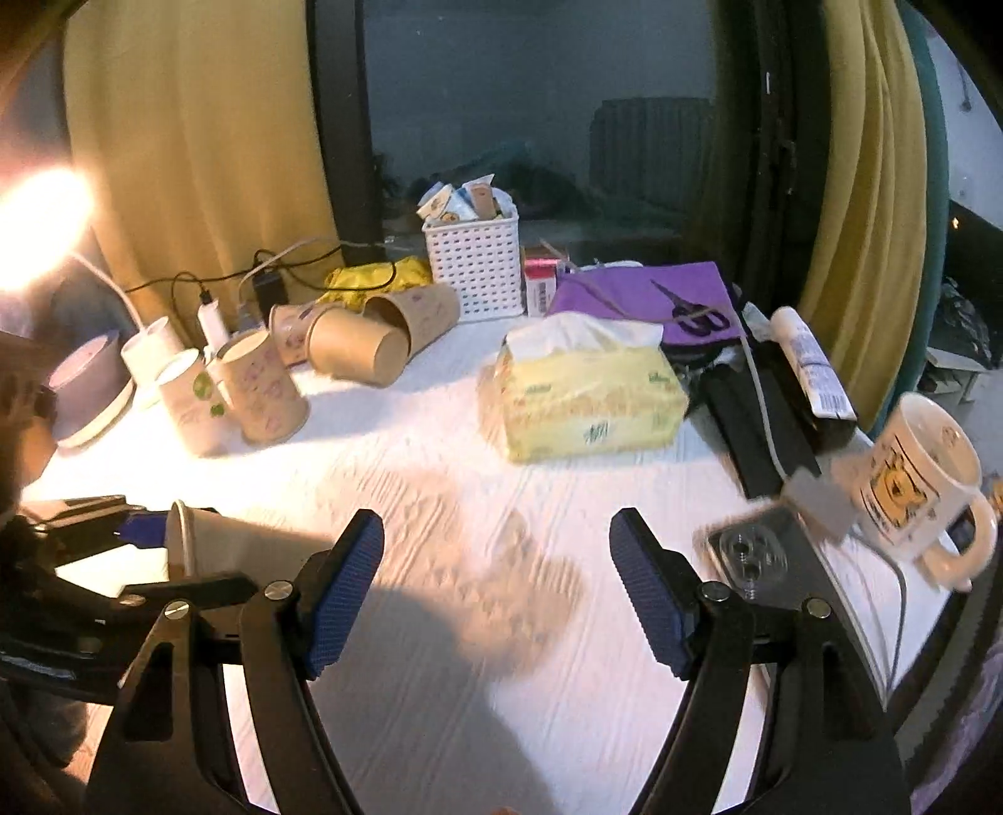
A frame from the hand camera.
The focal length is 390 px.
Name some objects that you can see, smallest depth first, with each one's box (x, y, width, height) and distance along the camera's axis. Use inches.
smartphone: [706, 505, 175, 183], 6.5 in
white tube: [770, 307, 87, 114], 8.5 in
yellow tissue pack: [495, 347, 193, 116], 9.1 in
black scissors: [651, 280, 81, 58], 13.1 in
purple folder: [548, 262, 194, 84], 14.1 in
white plastic basket: [423, 214, 101, 108], 15.2 in
yellow plastic bag: [318, 256, 115, 56], 16.4 in

